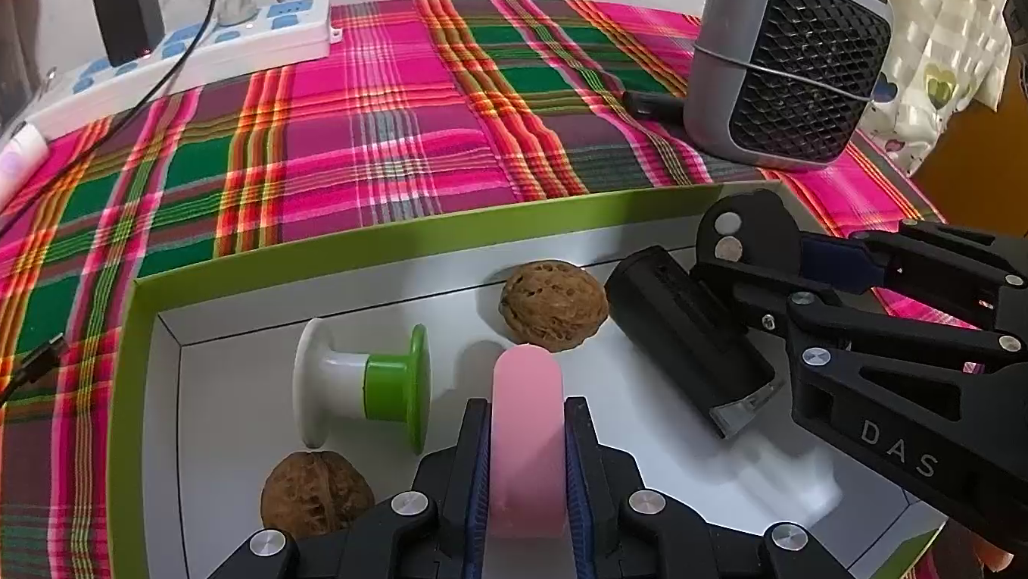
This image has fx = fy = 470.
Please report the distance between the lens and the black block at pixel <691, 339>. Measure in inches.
5.3 in.
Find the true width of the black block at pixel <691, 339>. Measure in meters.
0.029 m.
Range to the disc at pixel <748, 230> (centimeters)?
15.2 cm.
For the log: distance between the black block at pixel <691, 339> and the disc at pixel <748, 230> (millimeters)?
50 mm.
